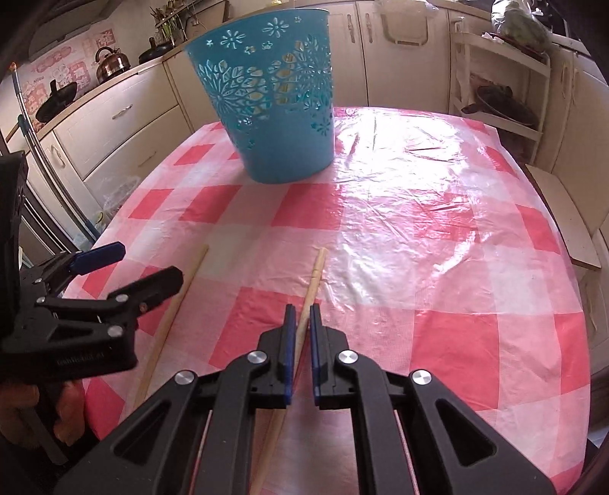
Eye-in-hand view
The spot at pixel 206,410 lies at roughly 2.4 inches from the camera.
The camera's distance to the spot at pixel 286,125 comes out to 6.7 inches.
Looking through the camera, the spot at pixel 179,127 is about 45.9 inches away.
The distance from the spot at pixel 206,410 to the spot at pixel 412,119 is 14.8 inches.
